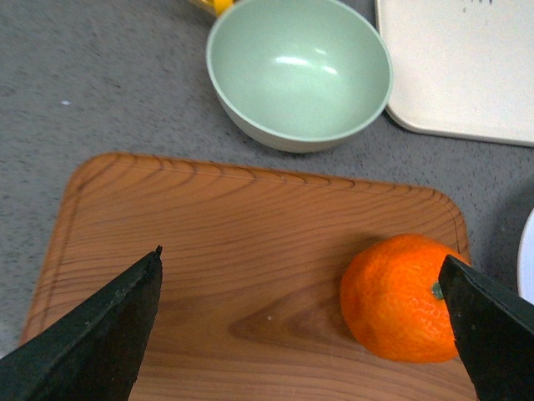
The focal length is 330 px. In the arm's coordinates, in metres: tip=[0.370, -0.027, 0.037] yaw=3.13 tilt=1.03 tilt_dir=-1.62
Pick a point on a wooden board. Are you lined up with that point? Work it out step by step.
Wooden board: pixel (260, 242)
Spot straight below the gripper: (263, 332)
Error right in the picture ≈ -0.004 m
Error up in the picture ≈ 0.059 m
Picture right, in the arm's axes = (cos(yaw), sin(yaw)) = (cos(3.13), sin(3.13)) = (-1.000, 0.012)
Picture up, in the arm's axes = (-sin(yaw), cos(yaw)) = (-0.012, -1.000)
Move = error right × picture right + error up × picture up = -0.004 × (-1.000, 0.012) + 0.059 × (-0.012, -1.000) = (0.003, -0.059) m
Target = tip + move = (0.370, -0.027) + (0.003, -0.059) = (0.373, -0.086) m
Length of the move = √(0.003² + (-0.059)²) = 0.059 m
Lined up (within 0.02 m)? 0.059 ≥ 0.02, so no
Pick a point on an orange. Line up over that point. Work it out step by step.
Orange: pixel (394, 313)
Spot straight below the gripper: (263, 332)
Error right in the picture ≈ 0.060 m
Error up in the picture ≈ 0.001 m
Picture right, in the arm's axes = (cos(yaw), sin(yaw)) = (cos(3.13), sin(3.13)) = (-1.000, 0.012)
Picture up, in the arm's axes = (-sin(yaw), cos(yaw)) = (-0.012, -1.000)
Move = error right × picture right + error up × picture up = 0.060 × (-1.000, 0.012) + 0.001 × (-0.012, -1.000) = (-0.060, 0.000) m
Target = tip + move = (0.370, -0.027) + (-0.060, 0.000) = (0.310, -0.027) m
Length of the move = √((-0.060)² + 0.000²) = 0.060 m
Lined up before moving (within 0.02 m)? 0.060 ≥ 0.02, so no
